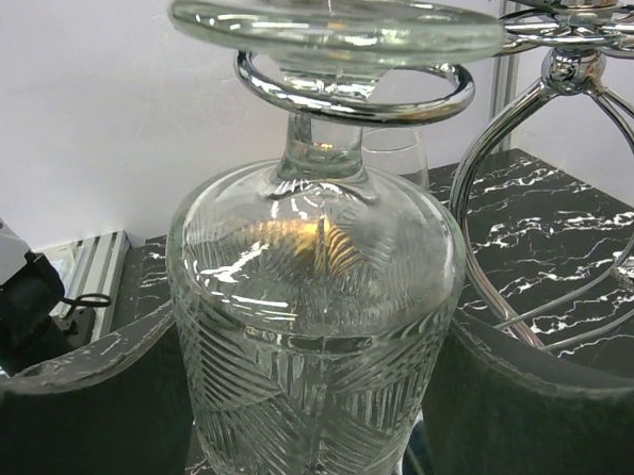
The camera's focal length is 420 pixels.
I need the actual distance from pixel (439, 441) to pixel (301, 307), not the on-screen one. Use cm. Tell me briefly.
The real-world distance between pixel (439, 441) and pixel (301, 307) is approximately 5.7 cm.
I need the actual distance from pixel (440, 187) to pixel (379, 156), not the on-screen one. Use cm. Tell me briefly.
The real-world distance between pixel (440, 187) and pixel (379, 156) is approximately 13.1 cm.
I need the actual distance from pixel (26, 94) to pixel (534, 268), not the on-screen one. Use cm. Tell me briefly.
The real-world distance between pixel (26, 94) and pixel (534, 268) is approximately 72.9 cm.
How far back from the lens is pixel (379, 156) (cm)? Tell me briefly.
Pixel (379, 156) sits 77.5 cm from the camera.
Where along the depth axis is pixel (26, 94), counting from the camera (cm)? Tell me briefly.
The estimated depth of pixel (26, 94) from the camera is 58.8 cm.
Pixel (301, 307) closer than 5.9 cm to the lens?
No
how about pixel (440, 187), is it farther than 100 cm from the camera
No
